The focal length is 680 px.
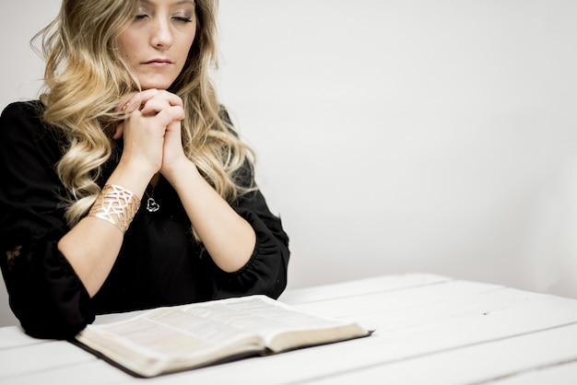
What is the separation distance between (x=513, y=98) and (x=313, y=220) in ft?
3.08

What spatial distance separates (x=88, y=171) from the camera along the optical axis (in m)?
1.48

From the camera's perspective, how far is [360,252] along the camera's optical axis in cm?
254

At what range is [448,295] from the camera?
61.2 inches

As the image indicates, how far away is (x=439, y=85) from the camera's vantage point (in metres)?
2.54

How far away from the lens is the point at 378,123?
2457 millimetres

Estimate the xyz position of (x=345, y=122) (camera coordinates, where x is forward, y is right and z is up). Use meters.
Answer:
(2.41, 0.20, 0.25)

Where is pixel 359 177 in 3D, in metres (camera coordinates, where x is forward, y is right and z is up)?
(2.48, 0.26, 0.06)

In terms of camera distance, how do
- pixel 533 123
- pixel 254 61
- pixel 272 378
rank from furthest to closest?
pixel 533 123 > pixel 254 61 > pixel 272 378

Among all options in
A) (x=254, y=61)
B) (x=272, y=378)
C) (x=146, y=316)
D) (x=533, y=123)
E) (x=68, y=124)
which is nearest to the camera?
(x=272, y=378)

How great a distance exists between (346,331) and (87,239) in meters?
0.52

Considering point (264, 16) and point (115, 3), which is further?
point (264, 16)

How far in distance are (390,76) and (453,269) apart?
2.66ft

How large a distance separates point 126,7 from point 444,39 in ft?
4.70

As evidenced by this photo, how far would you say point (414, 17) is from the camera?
2496 mm

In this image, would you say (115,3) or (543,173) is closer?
(115,3)

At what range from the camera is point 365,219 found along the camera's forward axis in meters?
2.52

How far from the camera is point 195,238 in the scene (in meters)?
1.59

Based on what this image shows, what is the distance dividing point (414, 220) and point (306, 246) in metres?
0.45

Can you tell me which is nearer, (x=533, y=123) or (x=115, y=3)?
(x=115, y=3)

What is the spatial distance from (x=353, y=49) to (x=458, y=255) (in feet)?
3.01

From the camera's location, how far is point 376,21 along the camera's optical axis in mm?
2445

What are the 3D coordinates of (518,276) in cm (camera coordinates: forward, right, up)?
(272, 92, -34)
